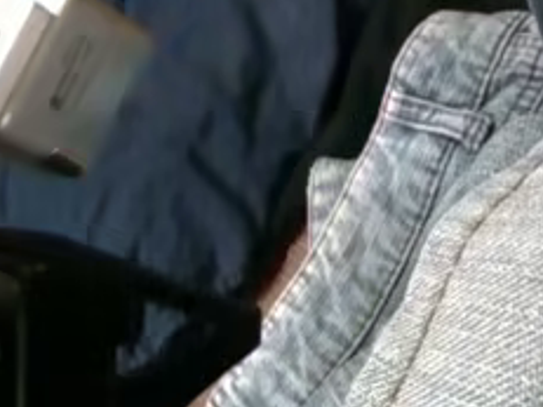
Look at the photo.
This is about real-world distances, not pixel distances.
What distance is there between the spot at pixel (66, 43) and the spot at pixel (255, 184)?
Somewhere around 7.1 in.
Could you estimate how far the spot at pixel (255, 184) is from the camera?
14.0 in from the camera.
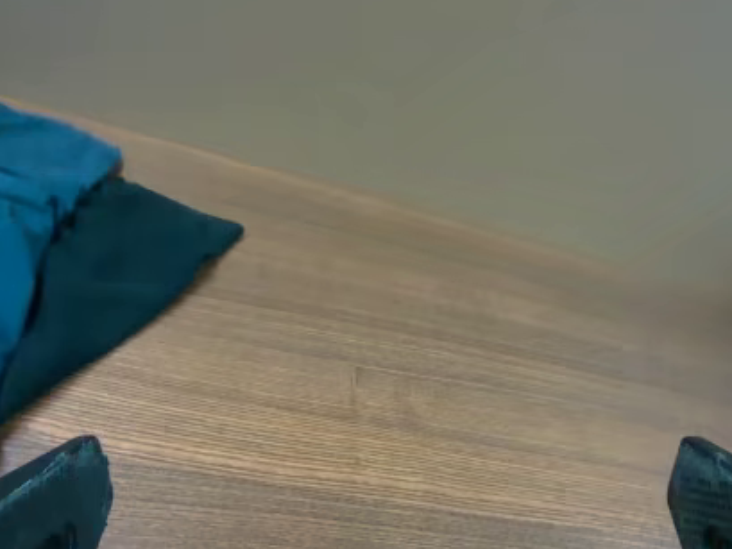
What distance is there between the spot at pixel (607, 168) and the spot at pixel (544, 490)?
Somewhere around 15.7 in.
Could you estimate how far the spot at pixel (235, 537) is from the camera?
10.4 in from the camera.
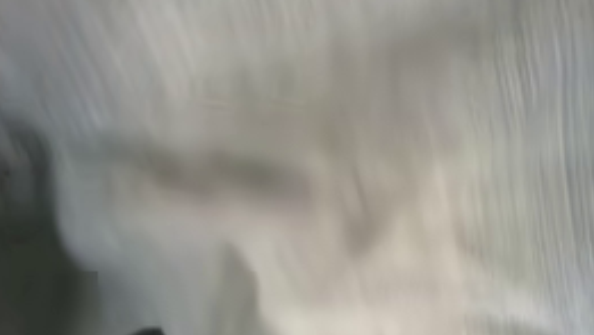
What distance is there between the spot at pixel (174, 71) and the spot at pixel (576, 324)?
Somewhere around 5.5 in.
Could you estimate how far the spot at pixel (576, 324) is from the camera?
8.2 in from the camera.
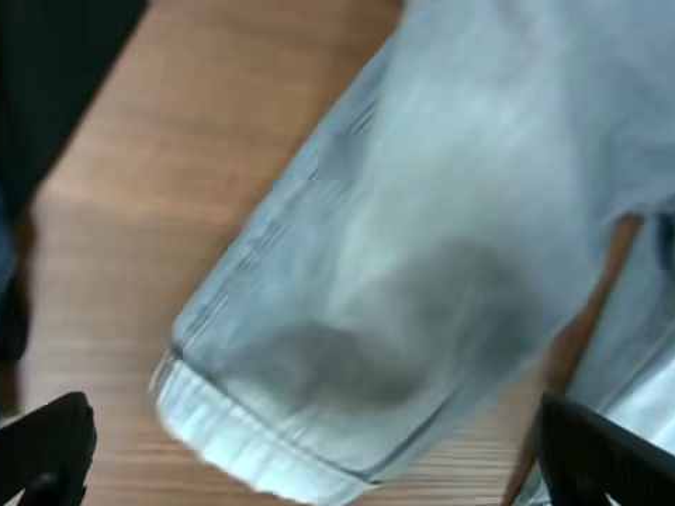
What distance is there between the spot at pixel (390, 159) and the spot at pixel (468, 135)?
Somewhere around 1.8 in.
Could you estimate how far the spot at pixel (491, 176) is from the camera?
10.2 in from the camera.
